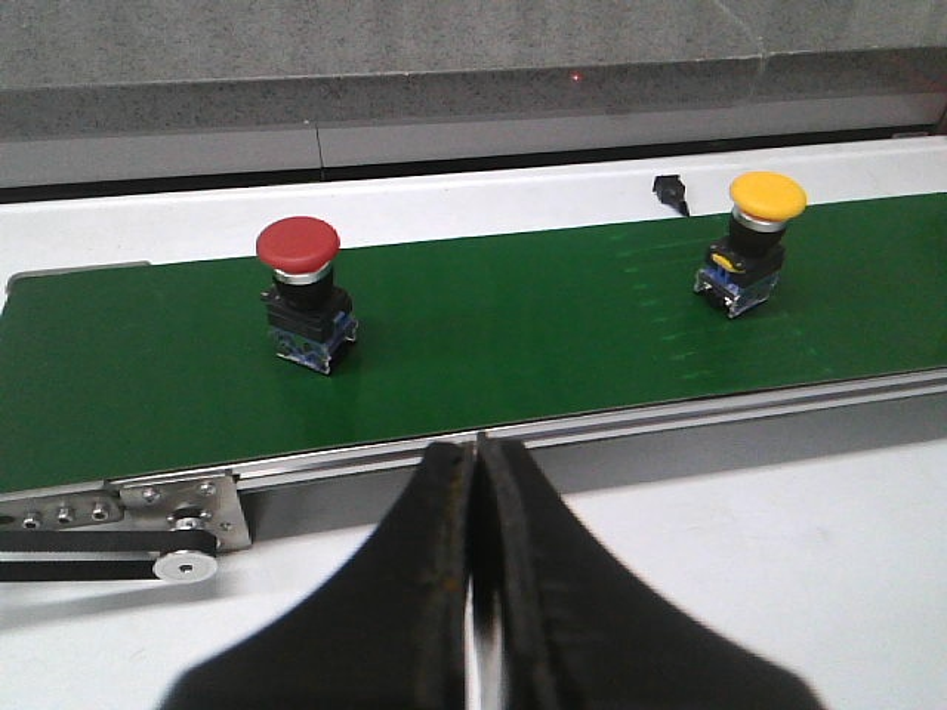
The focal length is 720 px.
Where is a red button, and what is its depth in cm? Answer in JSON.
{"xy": [298, 244], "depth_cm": 32.9}
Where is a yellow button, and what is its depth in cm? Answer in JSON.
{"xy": [764, 195], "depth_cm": 37.2}
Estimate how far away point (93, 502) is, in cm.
32.4
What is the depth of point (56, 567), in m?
0.33
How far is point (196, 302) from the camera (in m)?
0.41
